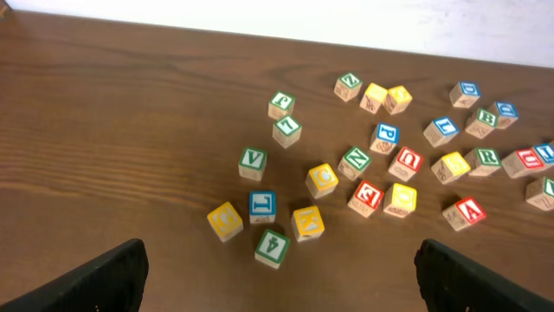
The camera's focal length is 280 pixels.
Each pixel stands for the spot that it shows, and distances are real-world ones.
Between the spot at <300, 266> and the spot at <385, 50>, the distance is 0.435 m.
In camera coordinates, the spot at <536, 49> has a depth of 0.526 m.
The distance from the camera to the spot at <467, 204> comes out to 0.351 m.
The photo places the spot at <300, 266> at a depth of 0.329 m.
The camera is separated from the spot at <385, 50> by 0.542 m.
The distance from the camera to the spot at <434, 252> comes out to 0.085 m.
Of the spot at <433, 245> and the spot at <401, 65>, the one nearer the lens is the spot at <433, 245>.
